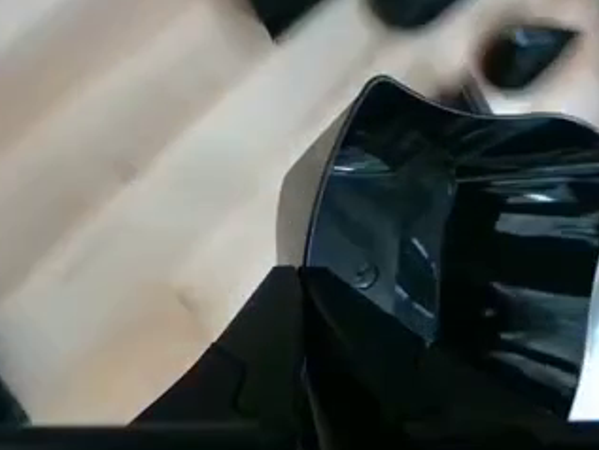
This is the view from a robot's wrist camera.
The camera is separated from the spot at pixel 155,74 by 10.4 in.
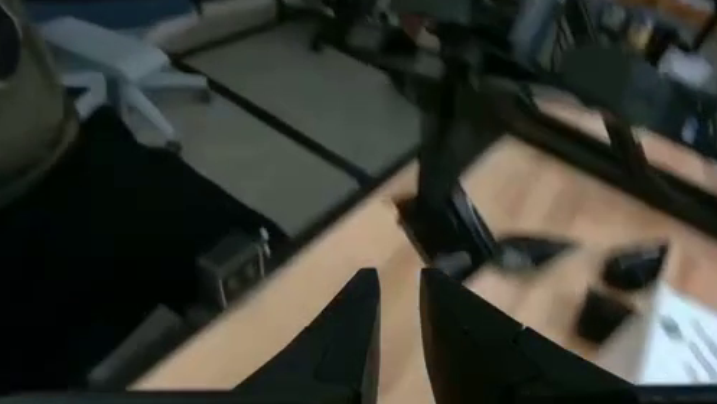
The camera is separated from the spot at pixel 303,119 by 80.1 in.
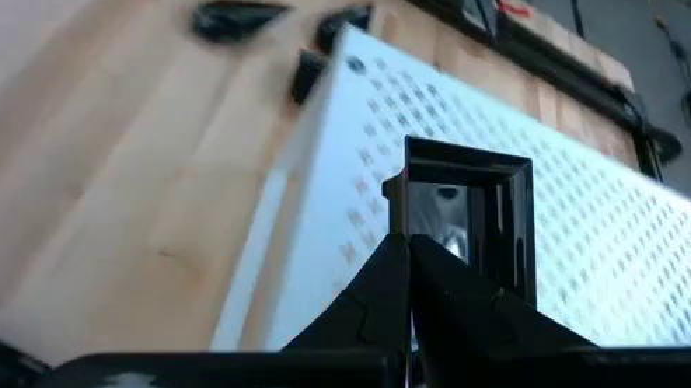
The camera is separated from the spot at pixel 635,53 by 117.9 in.
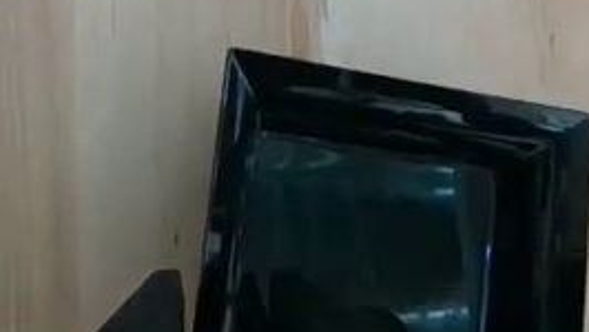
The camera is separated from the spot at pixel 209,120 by 4.8 in.
